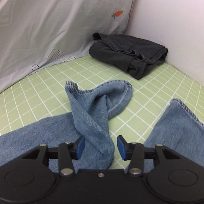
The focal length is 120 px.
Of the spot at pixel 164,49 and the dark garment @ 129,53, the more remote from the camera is the spot at pixel 164,49.
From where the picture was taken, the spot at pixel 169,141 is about 8.1 inches away.
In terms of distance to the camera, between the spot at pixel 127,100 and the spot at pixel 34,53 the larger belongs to the spot at pixel 34,53.
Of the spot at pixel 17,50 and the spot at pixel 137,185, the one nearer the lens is the spot at pixel 137,185.
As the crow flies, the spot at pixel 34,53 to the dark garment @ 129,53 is 14.1 inches.
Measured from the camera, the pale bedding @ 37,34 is 12.8 inches away.
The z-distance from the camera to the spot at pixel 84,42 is 18.6 inches.
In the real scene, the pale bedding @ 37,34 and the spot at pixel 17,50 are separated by 3.6 inches, point to point.
